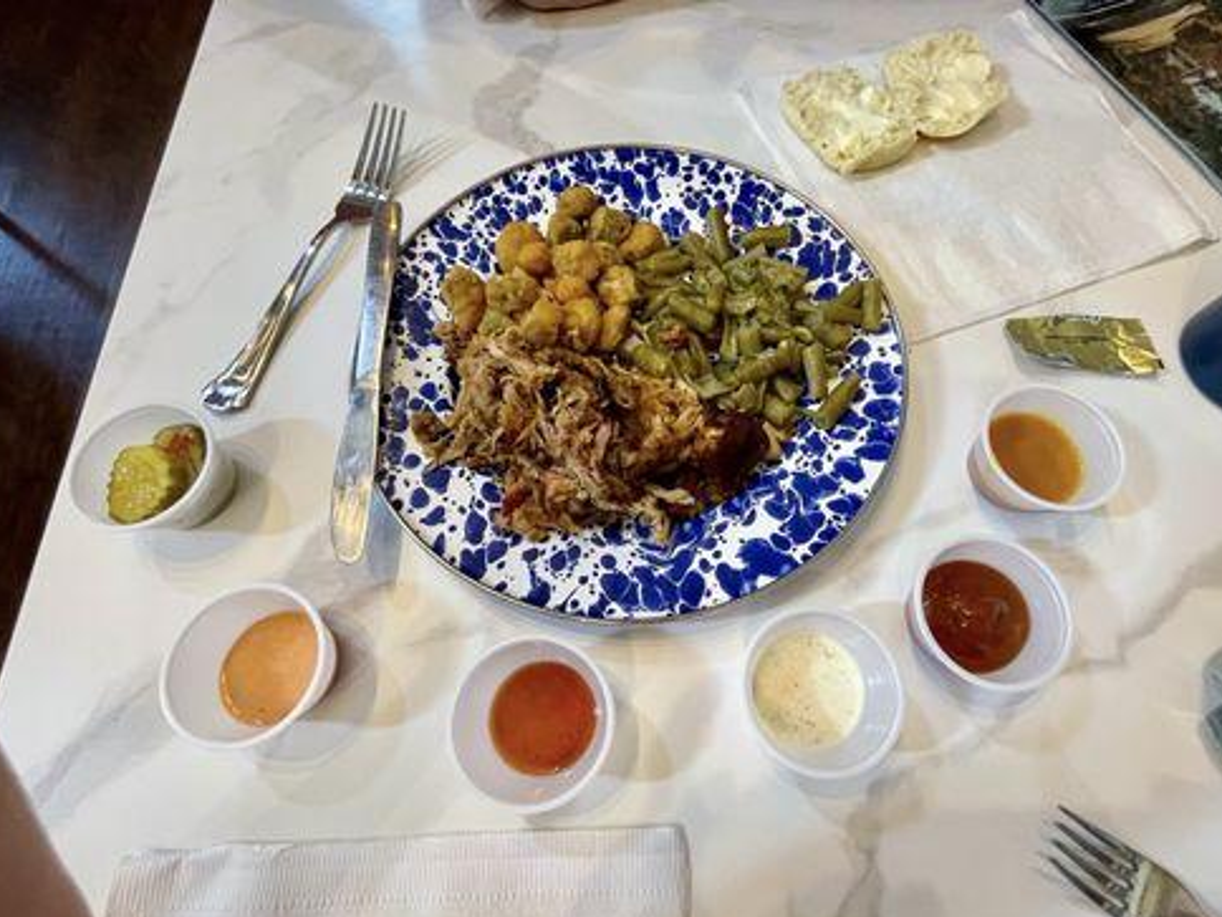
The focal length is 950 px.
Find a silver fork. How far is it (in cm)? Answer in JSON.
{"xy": [289, 299], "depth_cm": 52.8}
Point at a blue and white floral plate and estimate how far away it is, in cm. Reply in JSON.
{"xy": [629, 551], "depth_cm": 44.6}
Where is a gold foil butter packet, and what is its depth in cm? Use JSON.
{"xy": [1089, 342], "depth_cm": 51.1}
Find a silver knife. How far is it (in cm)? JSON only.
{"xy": [364, 392], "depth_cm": 46.9}
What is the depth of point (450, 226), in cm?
52.4
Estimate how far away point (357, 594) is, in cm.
45.8
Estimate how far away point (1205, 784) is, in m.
0.410
